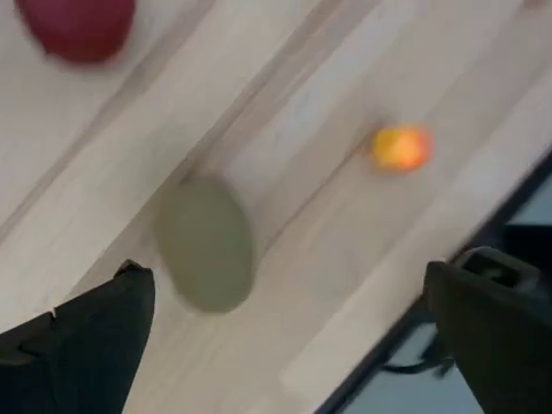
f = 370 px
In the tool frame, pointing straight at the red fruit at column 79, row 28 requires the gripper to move up.
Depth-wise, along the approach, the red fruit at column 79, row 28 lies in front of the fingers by 6.0 cm.
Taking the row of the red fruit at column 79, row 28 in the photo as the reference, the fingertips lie below it.
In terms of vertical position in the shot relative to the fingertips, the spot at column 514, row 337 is further down.
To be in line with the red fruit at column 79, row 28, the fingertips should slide 7.7 cm to the left.
